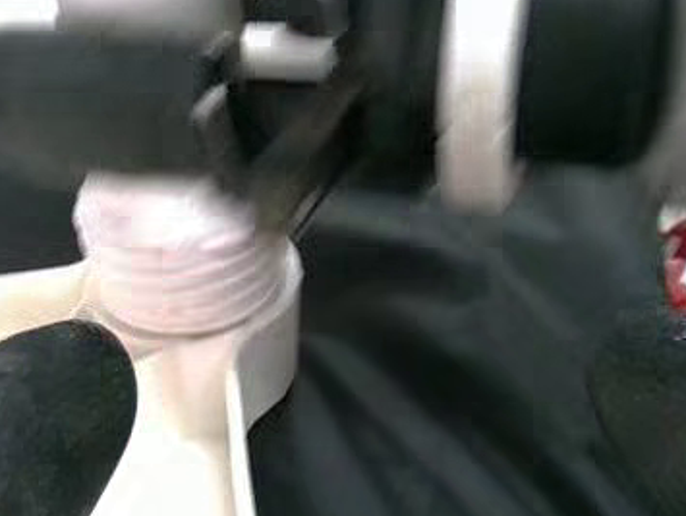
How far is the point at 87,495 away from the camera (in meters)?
0.080

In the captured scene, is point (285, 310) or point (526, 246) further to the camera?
point (526, 246)

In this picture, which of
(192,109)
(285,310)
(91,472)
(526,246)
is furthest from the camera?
(526,246)

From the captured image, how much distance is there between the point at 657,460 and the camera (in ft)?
0.279

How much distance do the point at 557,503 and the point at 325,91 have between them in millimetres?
139

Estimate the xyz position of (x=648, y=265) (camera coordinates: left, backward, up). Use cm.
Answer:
(-11.0, -29.1, -0.3)

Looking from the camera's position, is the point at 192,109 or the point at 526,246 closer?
the point at 192,109

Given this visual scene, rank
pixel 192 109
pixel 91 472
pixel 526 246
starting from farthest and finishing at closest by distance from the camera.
1. pixel 526 246
2. pixel 192 109
3. pixel 91 472

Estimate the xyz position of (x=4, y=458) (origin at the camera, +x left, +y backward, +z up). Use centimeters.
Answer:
(3.0, -6.6, -1.8)

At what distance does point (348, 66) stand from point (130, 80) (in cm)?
3.4

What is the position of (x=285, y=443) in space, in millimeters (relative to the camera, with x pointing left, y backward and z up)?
(17, -218, -52)

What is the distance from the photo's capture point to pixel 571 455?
222 mm

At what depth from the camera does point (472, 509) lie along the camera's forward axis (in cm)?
20.5

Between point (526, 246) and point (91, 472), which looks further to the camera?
point (526, 246)

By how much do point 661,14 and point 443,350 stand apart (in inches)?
5.89

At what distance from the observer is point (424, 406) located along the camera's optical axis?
0.763 feet

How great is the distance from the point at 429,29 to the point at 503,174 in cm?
2.5

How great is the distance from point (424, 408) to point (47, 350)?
0.163m

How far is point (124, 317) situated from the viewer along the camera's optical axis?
0.195 meters

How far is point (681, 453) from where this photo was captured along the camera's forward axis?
81mm

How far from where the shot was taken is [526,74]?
0.118m

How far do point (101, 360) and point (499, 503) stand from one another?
0.148 metres

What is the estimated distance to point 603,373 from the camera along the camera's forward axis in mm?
100
